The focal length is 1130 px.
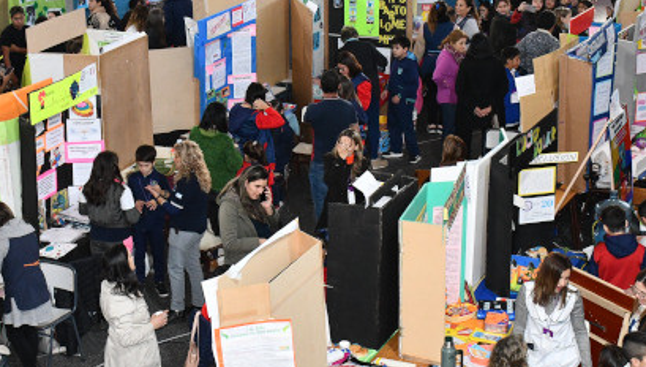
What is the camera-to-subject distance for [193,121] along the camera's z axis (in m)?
11.1

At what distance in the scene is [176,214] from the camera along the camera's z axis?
27.9 ft

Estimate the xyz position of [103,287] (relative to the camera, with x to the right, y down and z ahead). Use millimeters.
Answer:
(-1404, 662, 7154)

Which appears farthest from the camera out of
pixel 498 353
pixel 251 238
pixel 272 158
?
pixel 272 158

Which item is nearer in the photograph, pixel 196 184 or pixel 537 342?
pixel 537 342

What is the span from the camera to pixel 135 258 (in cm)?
908

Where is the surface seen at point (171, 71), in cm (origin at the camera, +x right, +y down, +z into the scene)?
(-147, -108, 1088)

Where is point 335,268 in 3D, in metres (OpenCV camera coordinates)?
(0.08, 0.53, 7.03)

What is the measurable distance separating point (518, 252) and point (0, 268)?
3.84 m

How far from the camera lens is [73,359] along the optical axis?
8.39m

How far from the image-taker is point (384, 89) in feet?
41.2

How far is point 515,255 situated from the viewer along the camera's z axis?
8.46 meters

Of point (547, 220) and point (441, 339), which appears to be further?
point (547, 220)

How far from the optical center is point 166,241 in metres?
9.26

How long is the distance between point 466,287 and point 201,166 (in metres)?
2.19

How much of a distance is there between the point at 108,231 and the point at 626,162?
4.57 meters

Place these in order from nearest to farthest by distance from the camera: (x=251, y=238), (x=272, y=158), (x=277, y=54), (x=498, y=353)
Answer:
(x=498, y=353) < (x=251, y=238) < (x=272, y=158) < (x=277, y=54)

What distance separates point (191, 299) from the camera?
8.99 m

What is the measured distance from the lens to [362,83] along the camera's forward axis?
36.2ft

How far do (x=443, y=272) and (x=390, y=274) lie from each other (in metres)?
0.37

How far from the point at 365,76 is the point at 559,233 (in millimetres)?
2468

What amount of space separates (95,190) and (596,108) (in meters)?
4.45

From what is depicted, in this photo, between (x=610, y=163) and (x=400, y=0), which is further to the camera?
(x=400, y=0)
